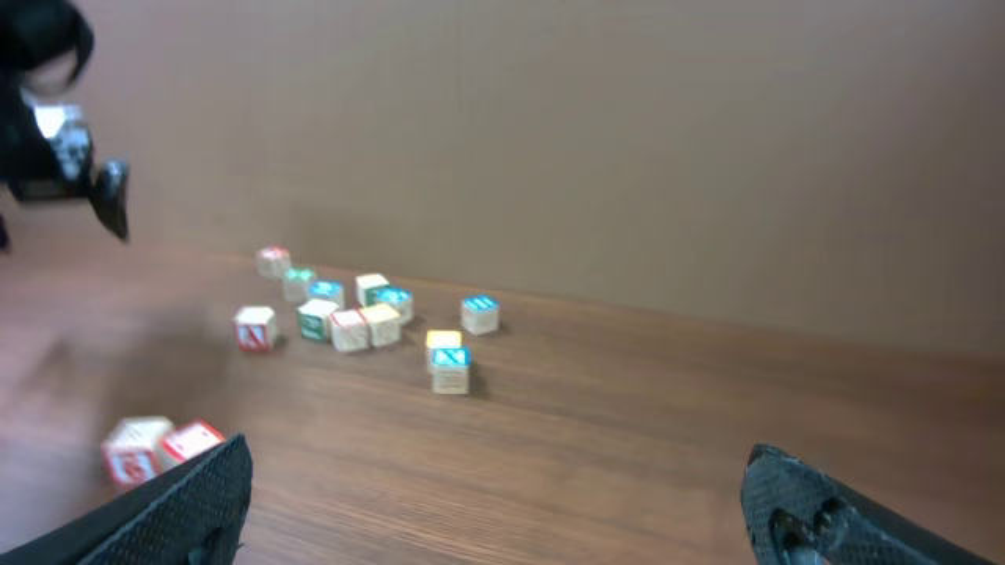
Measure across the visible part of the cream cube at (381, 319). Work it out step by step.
True size ≈ 4.2 cm
Edge pixels: (376, 305), (390, 343)
Size in pixels = √((390 - 376)² + (343 - 305)²) = 40 px
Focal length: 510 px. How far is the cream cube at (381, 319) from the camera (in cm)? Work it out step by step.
Distance = focal length × true size / size in pixels = 510 × 4.2 / 40 = 53.5 cm
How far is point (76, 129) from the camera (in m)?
0.463
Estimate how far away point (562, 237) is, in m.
0.621
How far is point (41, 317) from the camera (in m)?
0.537
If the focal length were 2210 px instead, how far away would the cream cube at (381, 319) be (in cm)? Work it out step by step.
Distance = focal length × true size / size in pixels = 2210 × 4.2 / 40 = 232.1 cm
